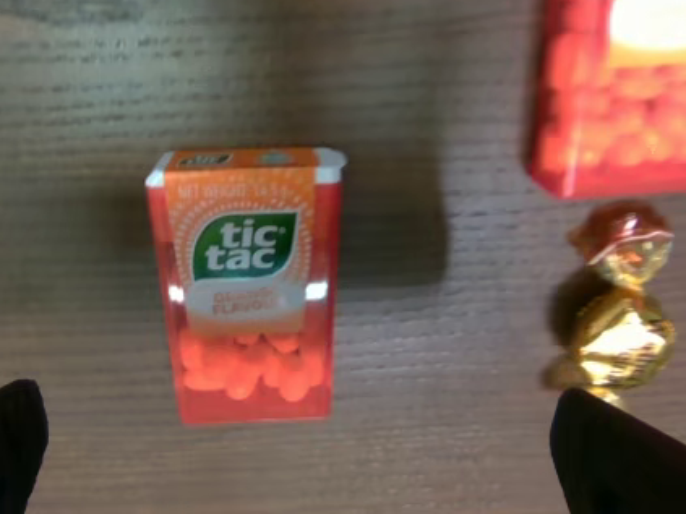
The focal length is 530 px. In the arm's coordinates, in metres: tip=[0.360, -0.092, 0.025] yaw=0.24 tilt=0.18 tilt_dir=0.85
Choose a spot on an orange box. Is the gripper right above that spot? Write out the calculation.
Orange box: at (250, 291)
Spot straight below the gripper: (280, 353)
Gap right in the image ≈ -0.006 m
Gap up in the image ≈ 0.017 m
Image right, in the arm's axes = (cos(yaw), sin(yaw)) = (cos(0.24), sin(0.24)) = (0.971, 0.238)
Image up, in the arm's axes = (-sin(yaw), cos(yaw)) = (-0.238, 0.971)
Move = gap right × image right + gap up × image up = -0.006 × (0.971, 0.238) + 0.017 × (-0.238, 0.971) = (-0.010, 0.015) m
New position = tip + move = (0.360, -0.092) + (-0.010, 0.015) = (0.350, -0.077) m
Distance to move = √((-0.010)² + 0.015²) = 0.018 m
Lined up (within 0.02 m)? 0.018 < 0.02, so yes
